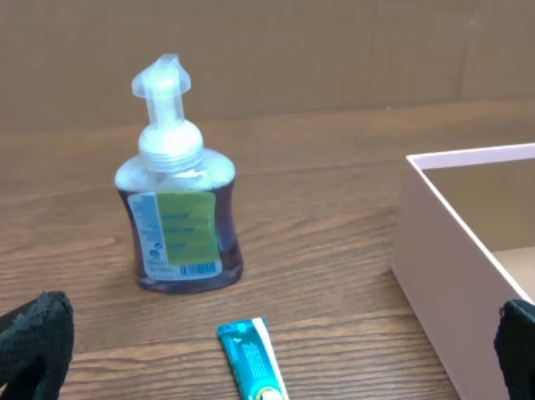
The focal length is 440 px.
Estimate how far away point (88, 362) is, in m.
0.279
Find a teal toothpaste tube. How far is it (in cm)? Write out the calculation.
Location: (254, 358)
Endpoints: (231, 369), (275, 356)
Apparent span = √((275 − 231)² + (369 − 356)²) = 46 px
Real span ≈ 2.8 cm
Distance = focal length × real span ÷ apparent span = 440 × 2.8 ÷ 46 = 26.8 cm
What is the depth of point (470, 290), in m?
0.234
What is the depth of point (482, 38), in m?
0.626
